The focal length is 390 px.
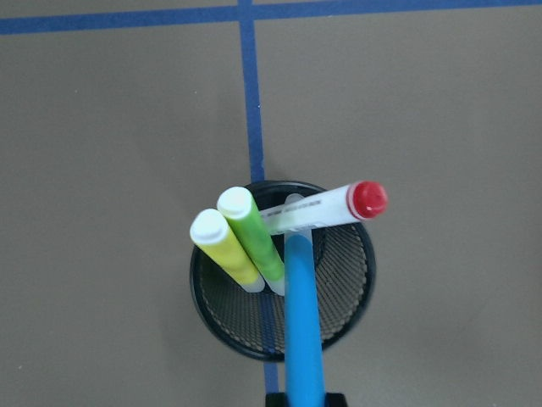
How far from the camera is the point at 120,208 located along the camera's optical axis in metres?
0.274

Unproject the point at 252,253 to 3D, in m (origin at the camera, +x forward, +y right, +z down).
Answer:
(0.183, -0.009, 0.024)

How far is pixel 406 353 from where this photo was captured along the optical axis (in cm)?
30.0

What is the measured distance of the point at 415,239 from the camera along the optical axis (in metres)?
0.291

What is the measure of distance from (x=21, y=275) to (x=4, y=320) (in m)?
0.036

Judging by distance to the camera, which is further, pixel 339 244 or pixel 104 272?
pixel 104 272

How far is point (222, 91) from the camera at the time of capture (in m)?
0.270

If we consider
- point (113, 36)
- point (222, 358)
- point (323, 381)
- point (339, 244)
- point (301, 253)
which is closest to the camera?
point (323, 381)

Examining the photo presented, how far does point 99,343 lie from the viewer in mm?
283

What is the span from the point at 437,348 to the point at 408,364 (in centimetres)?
2.6

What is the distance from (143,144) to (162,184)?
0.099ft

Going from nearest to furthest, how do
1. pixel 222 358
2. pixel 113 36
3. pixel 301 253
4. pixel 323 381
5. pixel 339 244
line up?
pixel 323 381 → pixel 301 253 → pixel 339 244 → pixel 113 36 → pixel 222 358

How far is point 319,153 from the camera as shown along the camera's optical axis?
0.917 feet

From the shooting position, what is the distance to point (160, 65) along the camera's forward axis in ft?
0.871

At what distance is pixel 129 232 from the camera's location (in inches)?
10.88

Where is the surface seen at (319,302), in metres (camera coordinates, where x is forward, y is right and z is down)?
(0.237, 0.029, 0.061)

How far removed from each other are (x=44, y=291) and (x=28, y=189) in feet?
0.238

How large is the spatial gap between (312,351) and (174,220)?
0.156 meters

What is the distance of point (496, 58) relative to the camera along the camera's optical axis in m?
0.280

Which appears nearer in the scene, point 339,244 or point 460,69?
point 339,244

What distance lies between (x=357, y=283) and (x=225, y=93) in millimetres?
155

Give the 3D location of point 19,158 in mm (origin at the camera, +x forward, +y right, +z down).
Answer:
(266, -172, -30)

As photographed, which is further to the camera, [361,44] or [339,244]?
[361,44]
